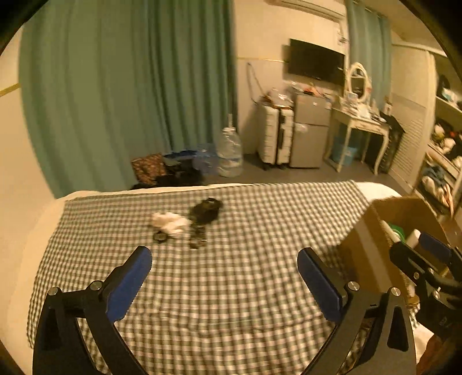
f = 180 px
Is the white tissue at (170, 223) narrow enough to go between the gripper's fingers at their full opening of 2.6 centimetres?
no
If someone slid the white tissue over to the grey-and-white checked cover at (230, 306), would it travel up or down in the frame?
down
